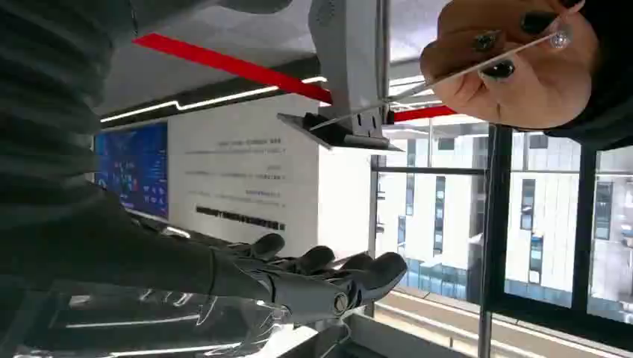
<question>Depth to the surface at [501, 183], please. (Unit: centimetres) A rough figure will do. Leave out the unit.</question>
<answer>300</answer>
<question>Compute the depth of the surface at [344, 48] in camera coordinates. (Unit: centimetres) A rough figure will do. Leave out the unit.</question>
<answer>121</answer>
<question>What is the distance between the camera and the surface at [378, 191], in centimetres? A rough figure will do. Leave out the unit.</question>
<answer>403</answer>
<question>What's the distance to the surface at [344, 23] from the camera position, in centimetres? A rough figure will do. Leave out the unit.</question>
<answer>121</answer>
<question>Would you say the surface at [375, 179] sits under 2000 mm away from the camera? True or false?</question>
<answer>False.</answer>
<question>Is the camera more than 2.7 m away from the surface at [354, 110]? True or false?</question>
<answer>False.</answer>
